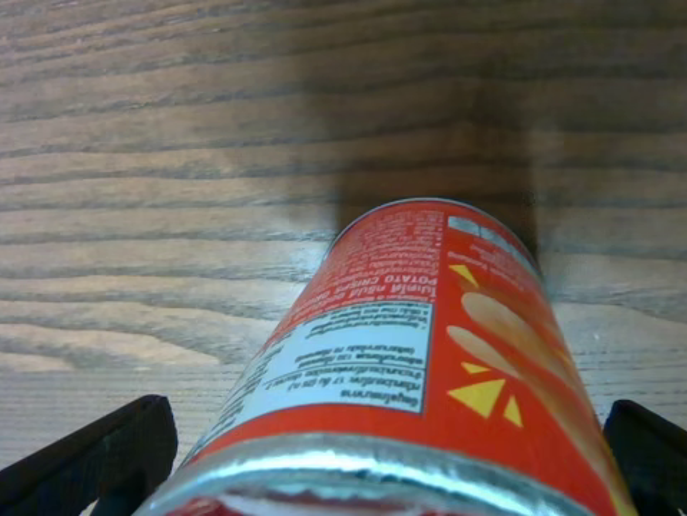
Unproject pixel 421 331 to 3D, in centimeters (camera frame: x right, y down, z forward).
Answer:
(1.2, 1.2, 7.3)

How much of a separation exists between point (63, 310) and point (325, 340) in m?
0.14

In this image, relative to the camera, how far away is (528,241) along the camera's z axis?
12.5cm

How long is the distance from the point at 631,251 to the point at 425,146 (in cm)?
6.3

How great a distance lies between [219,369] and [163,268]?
0.04 meters

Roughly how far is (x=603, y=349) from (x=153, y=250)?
14.2cm

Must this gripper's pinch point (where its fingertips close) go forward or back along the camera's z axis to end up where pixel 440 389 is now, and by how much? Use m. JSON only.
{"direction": "back", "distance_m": 0.033}

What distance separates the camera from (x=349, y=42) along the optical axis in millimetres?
119

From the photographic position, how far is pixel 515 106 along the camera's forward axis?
115 millimetres

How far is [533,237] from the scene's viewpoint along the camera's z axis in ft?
0.41

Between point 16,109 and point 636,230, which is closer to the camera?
point 636,230

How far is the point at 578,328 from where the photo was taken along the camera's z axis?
13.1cm

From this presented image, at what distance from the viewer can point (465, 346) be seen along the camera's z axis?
7.0 cm

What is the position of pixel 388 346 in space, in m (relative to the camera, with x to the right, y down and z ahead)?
(0.007, 0.013, 0.070)

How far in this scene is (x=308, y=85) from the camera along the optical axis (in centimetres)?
12.5

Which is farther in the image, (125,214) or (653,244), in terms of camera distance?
(125,214)

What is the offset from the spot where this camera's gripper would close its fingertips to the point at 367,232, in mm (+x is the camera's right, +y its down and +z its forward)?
(-1, -40, 21)

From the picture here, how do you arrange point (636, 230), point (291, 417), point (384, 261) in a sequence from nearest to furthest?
1. point (291, 417)
2. point (384, 261)
3. point (636, 230)

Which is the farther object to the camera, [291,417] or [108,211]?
[108,211]

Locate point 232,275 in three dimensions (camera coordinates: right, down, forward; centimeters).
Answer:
(-3.5, 0.6, 15.1)

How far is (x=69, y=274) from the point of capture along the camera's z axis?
16.6 cm

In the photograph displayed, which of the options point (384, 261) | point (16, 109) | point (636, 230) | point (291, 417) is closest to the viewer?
point (291, 417)

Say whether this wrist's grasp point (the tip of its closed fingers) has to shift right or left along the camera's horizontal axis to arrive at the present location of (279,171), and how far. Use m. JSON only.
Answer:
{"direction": "left", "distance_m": 0.025}

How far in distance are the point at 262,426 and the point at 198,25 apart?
11.0cm

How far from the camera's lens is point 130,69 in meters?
0.14

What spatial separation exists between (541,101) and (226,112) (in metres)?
0.09

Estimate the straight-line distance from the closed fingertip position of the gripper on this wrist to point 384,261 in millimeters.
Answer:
33
